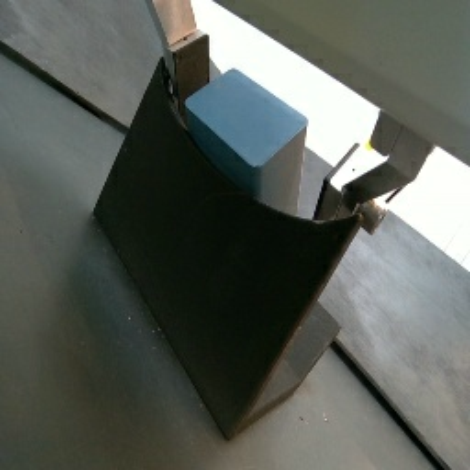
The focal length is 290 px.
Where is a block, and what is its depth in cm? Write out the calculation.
Position in the image: (252, 136)
Opposite edges: (192, 96), (300, 171)
Size in pixels = √((300 − 192)² + (171 − 96)²) = 131 px
Actual size ≈ 5.6 cm
Distance from the camera = focal length × actual size ÷ size in pixels = 290 × 5.6 ÷ 131 = 12.4 cm
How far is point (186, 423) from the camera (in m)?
0.096
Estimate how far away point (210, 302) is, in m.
0.115
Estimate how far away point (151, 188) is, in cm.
14.1
